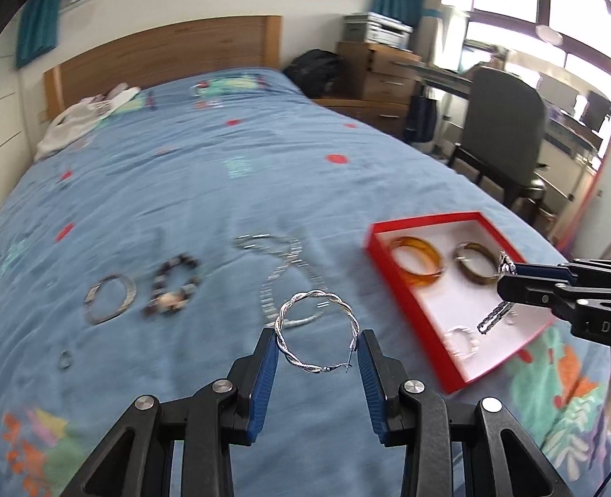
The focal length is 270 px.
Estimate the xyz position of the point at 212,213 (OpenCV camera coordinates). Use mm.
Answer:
(-131, -50, 353)

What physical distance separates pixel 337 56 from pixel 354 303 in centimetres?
177.7

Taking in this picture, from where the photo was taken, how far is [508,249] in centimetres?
29.6

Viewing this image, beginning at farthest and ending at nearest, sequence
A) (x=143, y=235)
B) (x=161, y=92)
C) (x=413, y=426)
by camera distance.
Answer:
1. (x=161, y=92)
2. (x=143, y=235)
3. (x=413, y=426)

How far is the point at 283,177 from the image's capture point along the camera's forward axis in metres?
0.443

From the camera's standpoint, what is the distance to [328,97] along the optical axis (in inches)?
59.00

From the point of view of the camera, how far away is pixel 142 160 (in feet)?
1.653

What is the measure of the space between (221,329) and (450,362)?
0.208 metres

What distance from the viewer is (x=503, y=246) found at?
303mm

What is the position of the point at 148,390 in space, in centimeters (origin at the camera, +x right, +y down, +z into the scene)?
(-14.2, 12.2, 17.8)

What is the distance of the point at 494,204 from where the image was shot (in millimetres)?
452

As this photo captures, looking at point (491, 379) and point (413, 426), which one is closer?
point (413, 426)

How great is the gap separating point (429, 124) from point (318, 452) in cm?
191.2

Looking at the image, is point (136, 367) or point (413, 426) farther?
point (136, 367)

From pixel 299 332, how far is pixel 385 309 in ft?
0.291

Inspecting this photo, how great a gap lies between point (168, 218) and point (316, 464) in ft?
1.137

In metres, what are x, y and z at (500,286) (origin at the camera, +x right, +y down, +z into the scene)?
(0.133, 0.023, 0.143)

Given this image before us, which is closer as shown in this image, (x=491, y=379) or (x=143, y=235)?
(x=491, y=379)

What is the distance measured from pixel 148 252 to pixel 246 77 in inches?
47.70

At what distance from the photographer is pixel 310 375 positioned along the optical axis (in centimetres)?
20.0

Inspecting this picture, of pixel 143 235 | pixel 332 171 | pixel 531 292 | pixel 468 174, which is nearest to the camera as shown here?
pixel 531 292

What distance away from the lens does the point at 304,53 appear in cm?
140.9

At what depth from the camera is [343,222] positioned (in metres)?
0.353
